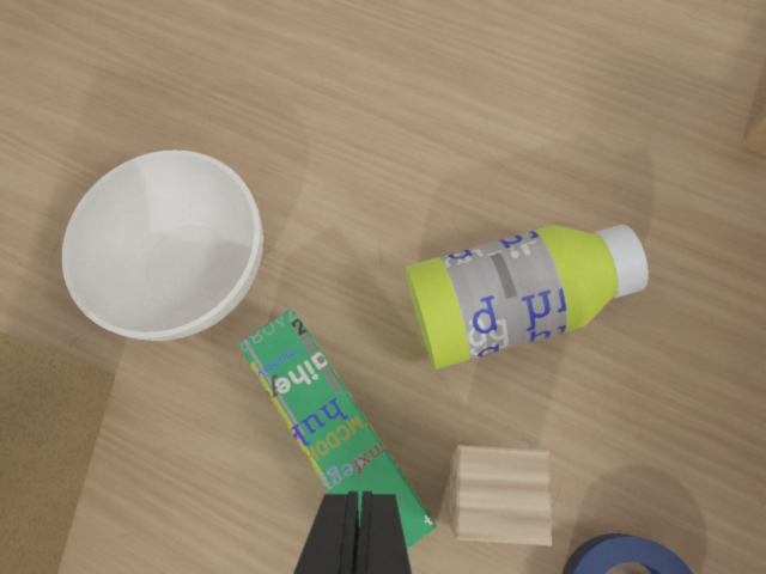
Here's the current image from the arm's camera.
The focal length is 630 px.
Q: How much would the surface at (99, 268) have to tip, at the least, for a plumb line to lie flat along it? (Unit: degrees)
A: 32
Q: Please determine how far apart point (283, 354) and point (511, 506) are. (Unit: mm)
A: 116
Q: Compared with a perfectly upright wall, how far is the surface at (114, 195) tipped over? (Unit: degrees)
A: 15
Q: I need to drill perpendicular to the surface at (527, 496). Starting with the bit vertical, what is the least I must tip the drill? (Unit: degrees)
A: 0
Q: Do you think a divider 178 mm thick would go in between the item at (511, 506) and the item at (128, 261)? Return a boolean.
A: False
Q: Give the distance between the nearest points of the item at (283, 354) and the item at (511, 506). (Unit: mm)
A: 5
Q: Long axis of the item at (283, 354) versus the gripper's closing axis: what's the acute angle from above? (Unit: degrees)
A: 56
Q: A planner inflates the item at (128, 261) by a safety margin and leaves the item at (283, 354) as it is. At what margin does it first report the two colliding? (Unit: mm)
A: 15
